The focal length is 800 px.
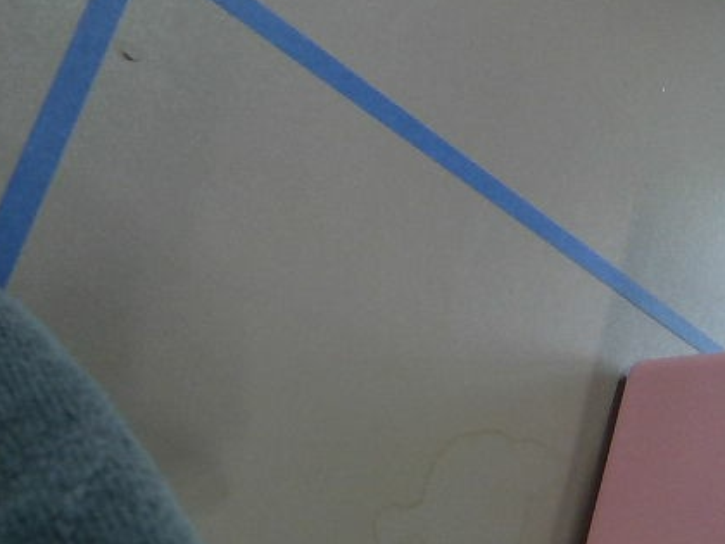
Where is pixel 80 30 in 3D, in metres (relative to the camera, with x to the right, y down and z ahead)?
(-0.081, -0.069, 0.229)

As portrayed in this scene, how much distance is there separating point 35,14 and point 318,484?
16.9 centimetres

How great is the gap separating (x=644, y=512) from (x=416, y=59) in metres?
0.206

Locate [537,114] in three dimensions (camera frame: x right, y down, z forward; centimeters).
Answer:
(7.5, -6.7, 35.7)

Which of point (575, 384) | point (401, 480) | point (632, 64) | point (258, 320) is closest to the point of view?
point (258, 320)

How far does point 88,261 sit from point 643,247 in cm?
27.7

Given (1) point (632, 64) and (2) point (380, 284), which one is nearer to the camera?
(2) point (380, 284)

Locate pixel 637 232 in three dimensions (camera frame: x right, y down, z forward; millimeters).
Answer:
(132, -19, 398)

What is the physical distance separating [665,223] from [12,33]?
319mm

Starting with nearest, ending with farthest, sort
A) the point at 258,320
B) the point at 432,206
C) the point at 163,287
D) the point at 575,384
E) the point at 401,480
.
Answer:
1. the point at 163,287
2. the point at 258,320
3. the point at 401,480
4. the point at 432,206
5. the point at 575,384

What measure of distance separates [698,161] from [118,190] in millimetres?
324

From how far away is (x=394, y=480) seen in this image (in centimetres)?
28.9

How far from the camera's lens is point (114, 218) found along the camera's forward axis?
0.230 meters

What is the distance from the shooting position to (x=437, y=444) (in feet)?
0.995

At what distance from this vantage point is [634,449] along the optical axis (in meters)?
0.355

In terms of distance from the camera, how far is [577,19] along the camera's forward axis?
0.381 m

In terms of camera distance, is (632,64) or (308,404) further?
(632,64)

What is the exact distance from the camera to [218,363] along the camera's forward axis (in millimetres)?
247

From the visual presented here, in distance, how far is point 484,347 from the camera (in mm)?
324

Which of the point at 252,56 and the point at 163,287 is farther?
the point at 252,56

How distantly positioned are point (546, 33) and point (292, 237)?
16.9cm

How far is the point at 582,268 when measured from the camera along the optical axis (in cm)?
36.8

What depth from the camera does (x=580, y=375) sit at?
362 millimetres
